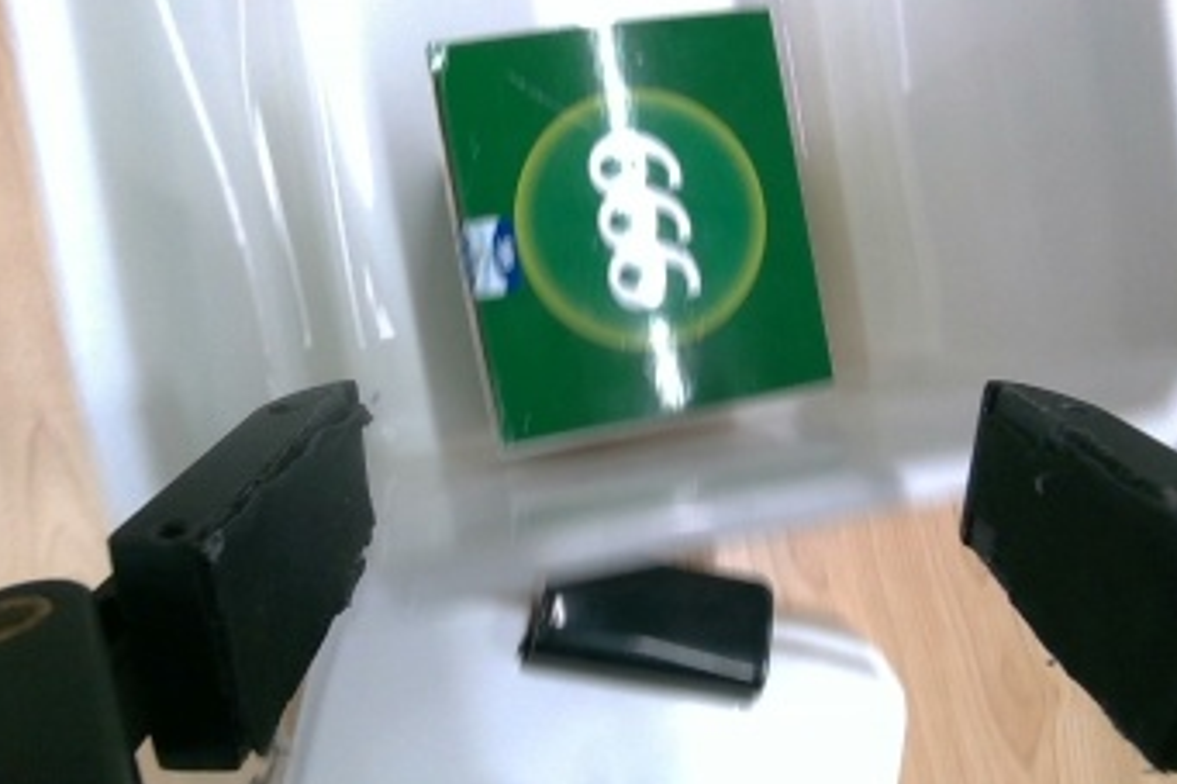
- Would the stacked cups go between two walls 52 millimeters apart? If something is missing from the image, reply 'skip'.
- skip
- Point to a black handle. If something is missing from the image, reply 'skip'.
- 647,630
